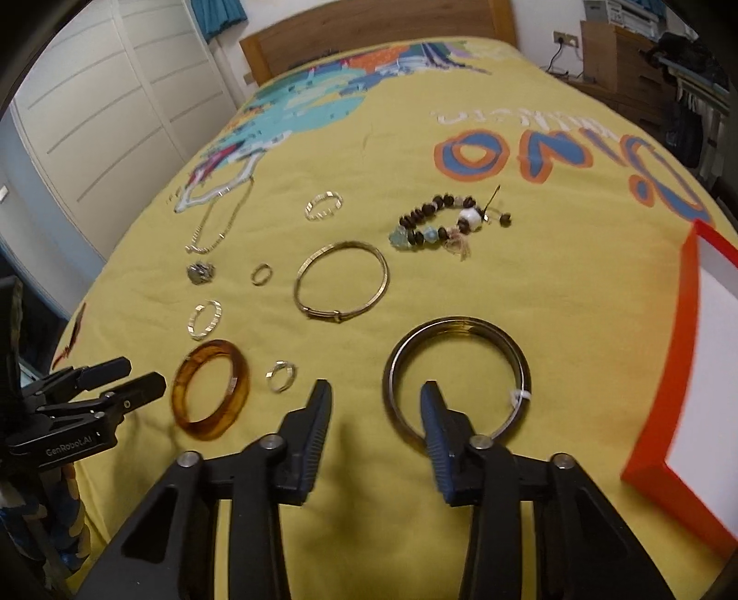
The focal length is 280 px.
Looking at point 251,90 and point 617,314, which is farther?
point 251,90

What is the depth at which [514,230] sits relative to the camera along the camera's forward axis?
7.05 inches

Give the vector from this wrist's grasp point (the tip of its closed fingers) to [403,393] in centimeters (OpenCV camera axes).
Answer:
(1.3, 0.3, 1.1)

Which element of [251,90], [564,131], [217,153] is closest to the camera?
[564,131]

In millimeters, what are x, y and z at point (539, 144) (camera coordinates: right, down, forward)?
(178, -185, 230)

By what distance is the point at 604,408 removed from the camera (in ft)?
0.34

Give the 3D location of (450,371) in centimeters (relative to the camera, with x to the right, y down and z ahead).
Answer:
(3.8, 2.9, 14.0)

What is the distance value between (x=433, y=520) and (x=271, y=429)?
0.328 feet

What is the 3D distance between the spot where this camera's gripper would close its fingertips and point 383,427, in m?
0.02

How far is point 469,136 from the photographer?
0.882 feet

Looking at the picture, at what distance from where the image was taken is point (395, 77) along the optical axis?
636mm

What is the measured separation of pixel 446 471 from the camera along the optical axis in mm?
66

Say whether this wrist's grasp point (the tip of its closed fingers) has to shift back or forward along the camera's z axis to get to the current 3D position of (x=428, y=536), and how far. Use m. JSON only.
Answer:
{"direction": "back", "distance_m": 0.031}

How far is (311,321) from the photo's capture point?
0.597 ft

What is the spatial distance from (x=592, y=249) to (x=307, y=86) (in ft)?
4.17

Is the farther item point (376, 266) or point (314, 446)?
point (376, 266)

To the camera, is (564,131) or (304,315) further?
(564,131)

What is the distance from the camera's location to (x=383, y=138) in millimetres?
311

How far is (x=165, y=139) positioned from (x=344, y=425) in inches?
64.53

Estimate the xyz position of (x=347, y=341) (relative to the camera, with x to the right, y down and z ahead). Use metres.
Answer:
(-0.017, 0.016, 0.166)

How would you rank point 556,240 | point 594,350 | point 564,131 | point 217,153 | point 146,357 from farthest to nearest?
point 217,153, point 564,131, point 146,357, point 556,240, point 594,350

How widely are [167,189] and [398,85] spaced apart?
0.73 meters

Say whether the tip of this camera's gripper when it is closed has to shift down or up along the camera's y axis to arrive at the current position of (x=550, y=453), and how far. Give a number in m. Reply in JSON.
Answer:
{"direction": "down", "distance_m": 0.028}

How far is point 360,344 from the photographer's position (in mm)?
162

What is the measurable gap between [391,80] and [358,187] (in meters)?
0.66

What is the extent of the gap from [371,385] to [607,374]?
0.429 feet

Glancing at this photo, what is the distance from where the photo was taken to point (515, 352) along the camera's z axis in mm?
129
